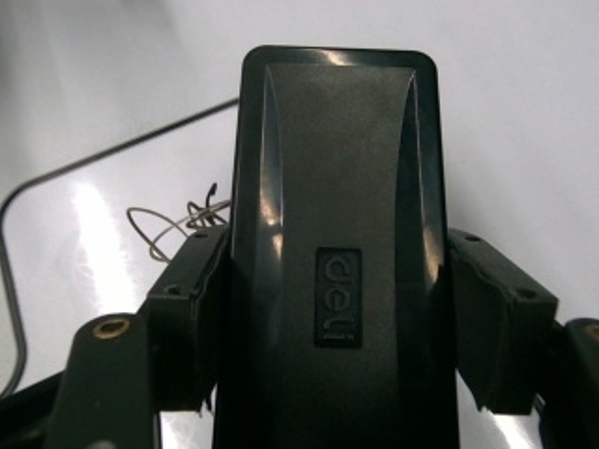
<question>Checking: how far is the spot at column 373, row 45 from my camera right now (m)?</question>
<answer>0.194</answer>
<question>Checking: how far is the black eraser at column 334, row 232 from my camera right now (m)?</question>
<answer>0.079</answer>
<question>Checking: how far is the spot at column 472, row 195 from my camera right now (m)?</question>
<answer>0.168</answer>
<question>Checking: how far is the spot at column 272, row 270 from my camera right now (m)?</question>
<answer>0.077</answer>
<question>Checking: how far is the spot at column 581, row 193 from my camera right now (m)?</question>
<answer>0.167</answer>
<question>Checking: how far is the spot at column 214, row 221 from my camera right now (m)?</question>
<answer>0.163</answer>
